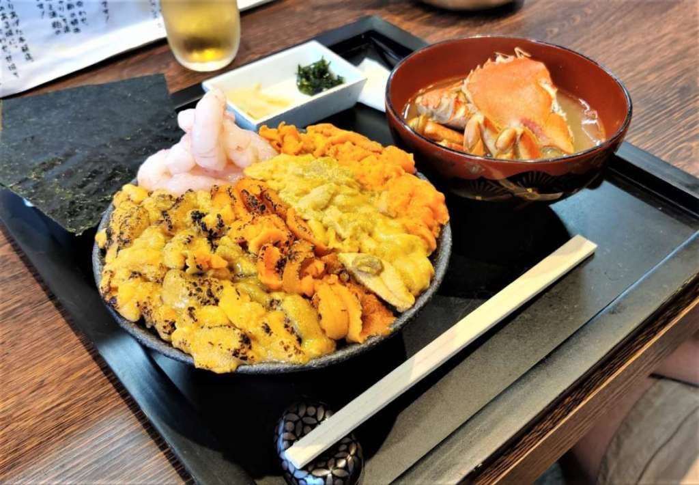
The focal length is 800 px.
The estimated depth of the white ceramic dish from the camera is 53 centimeters.
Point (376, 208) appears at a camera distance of 37 centimeters.
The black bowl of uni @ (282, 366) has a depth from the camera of 32 centimeters.
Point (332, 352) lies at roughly 33 centimeters from the camera.
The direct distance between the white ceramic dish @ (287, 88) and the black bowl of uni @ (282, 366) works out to 26 centimeters.
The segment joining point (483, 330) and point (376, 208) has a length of 7 centimeters.
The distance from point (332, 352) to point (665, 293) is 17 centimeters.
